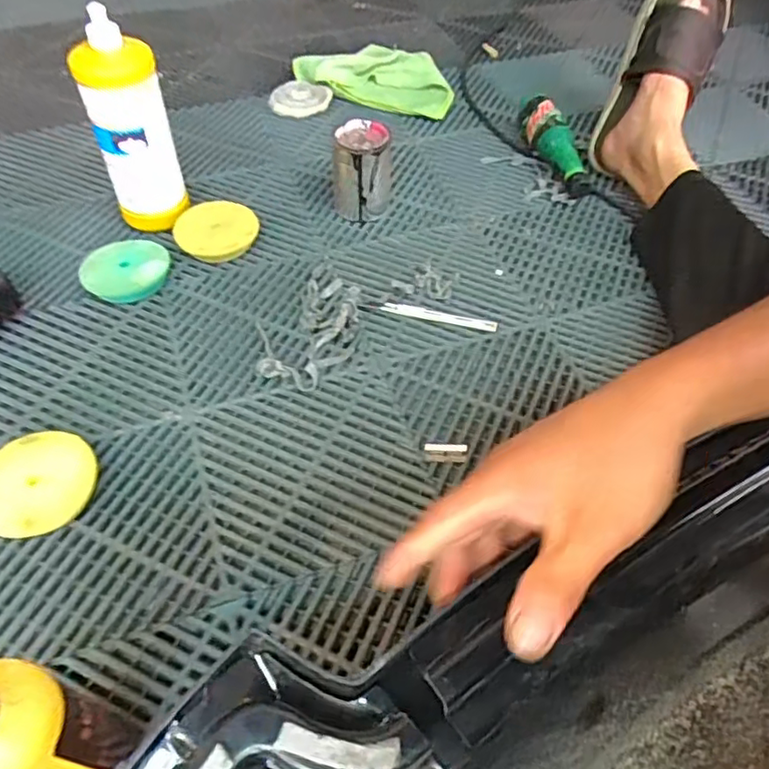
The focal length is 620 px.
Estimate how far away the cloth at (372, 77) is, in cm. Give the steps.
Edges: (292, 62), (453, 92)
True size ≈ 26.6 cm
Apparent size = √((453 − 292)² + (92 − 62)²) = 164 px
Distance = focal length × true size / apparent size = 620 × 26.6 / 164 = 100.6 cm
